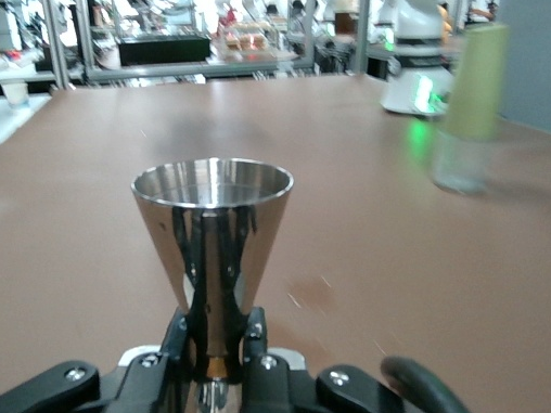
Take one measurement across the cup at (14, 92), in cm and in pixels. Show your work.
True span ≈ 7.9 cm
Endpoints: (14, 82), (16, 109)
Span in pixels = √((16 - 14)² + (109 - 82)²) = 27 px
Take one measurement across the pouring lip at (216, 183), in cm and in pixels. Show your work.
True span ≈ 4.9 cm
Endpoints: (131, 183), (293, 183)
Span in pixels = 293 - 131 = 162 px
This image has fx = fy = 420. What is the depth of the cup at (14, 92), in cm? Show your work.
Distance = focal length × true span / span in pixels = 420 × 7.9 / 27 = 122.9 cm
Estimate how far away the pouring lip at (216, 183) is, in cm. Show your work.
Distance = focal length × true span / span in pixels = 420 × 4.9 / 162 = 12.7 cm
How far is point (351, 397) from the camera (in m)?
0.102
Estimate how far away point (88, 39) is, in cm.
205.0
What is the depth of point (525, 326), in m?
0.368
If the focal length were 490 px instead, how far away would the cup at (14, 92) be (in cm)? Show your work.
Distance = focal length × true span / span in pixels = 490 × 7.9 / 27 = 143.4 cm
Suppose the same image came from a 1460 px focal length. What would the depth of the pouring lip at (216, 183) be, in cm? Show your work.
Distance = focal length × true span / span in pixels = 1460 × 4.9 / 162 = 44.2 cm
